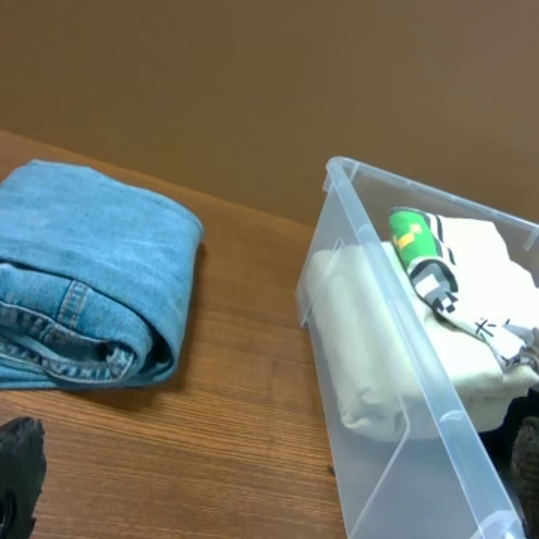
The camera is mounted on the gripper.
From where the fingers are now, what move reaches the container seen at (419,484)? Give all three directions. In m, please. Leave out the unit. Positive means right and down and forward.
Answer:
0.061, 0.109, 0.082
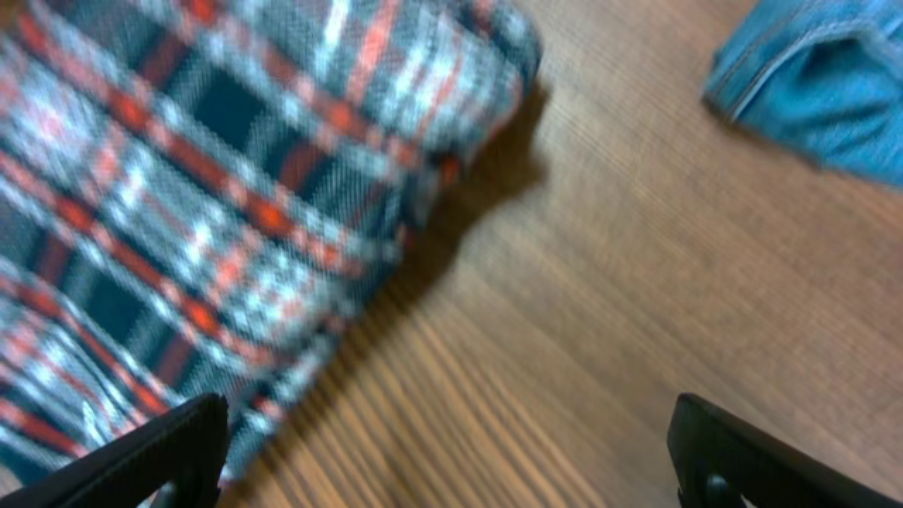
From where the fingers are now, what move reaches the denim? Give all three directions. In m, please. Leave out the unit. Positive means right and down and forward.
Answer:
0.103, -0.059, 0.070
